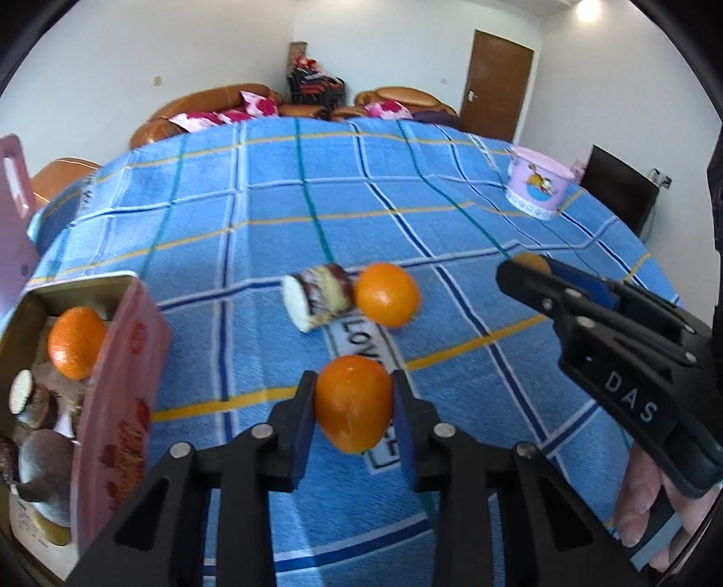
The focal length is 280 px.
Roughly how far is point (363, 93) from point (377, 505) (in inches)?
159.75

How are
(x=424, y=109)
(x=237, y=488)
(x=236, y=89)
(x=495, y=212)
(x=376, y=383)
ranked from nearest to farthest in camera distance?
(x=237, y=488) < (x=376, y=383) < (x=495, y=212) < (x=236, y=89) < (x=424, y=109)

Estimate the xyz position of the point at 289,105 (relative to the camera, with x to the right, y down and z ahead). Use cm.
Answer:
(-77.2, -247.5, 263.6)

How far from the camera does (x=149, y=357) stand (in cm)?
11.6

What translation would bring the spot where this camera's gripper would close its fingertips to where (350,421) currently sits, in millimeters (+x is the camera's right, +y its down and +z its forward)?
(-1, 7, -34)

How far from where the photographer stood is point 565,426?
0.395 ft

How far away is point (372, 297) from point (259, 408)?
8.3 centimetres

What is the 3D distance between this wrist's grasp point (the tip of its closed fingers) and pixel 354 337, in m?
0.033

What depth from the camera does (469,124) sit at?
308.0cm

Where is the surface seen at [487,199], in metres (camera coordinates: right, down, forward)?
(0.179, -0.146, 0.318)

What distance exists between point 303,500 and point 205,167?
0.345 meters

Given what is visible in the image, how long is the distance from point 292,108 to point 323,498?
140.78 inches

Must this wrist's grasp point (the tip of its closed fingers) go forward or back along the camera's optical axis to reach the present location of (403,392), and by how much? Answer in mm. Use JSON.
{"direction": "back", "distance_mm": 32}

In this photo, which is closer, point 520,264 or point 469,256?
point 520,264

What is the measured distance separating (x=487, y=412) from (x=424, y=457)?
0.082 metres

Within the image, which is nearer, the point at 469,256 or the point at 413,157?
the point at 469,256

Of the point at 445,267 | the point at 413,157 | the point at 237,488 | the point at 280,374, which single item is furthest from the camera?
the point at 413,157

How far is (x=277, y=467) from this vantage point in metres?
0.066

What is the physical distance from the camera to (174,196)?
25.0 centimetres

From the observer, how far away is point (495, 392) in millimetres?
138

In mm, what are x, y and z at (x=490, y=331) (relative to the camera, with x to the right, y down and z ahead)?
(91, 15, 167)

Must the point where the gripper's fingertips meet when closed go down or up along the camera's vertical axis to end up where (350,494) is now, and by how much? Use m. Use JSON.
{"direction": "down", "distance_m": 0.045}

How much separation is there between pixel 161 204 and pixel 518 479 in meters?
0.360

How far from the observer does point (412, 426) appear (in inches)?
3.16

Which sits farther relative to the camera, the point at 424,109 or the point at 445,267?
the point at 424,109

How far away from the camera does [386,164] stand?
326 millimetres

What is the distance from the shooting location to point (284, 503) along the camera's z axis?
0.093m
